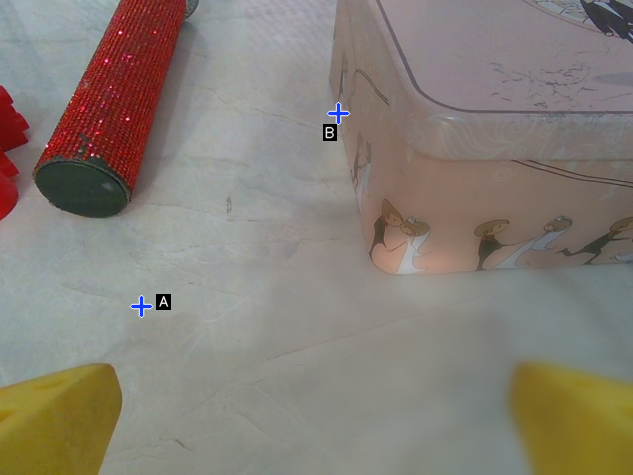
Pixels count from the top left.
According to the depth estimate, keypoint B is 24.1cm from the camera.
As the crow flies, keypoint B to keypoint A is 16.0cm.
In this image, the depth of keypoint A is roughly 15.8cm.
